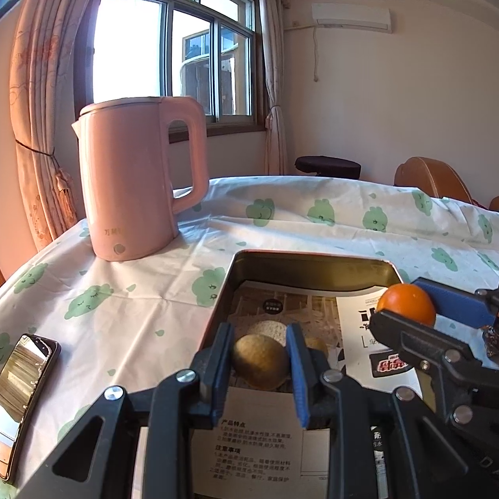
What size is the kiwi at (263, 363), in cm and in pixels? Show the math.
Actual span ≈ 2.7 cm
Edges: (236, 340), (284, 381)
Span in the image = √((284 - 236)² + (381 - 340)²) = 63 px
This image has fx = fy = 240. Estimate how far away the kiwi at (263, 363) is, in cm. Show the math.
Distance = focal length · actual span / span in the image = 240 · 2.7 / 63 = 10.3 cm
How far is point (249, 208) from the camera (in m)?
0.365
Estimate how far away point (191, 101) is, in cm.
24.5
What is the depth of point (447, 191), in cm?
98.5
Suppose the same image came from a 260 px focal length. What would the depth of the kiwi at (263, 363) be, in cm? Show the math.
Distance = focal length · actual span / span in the image = 260 · 2.7 / 63 = 11.1 cm
